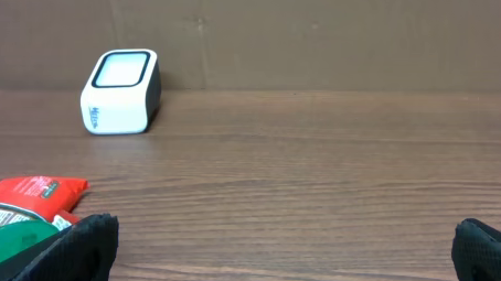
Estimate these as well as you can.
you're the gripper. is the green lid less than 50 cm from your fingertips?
Yes.
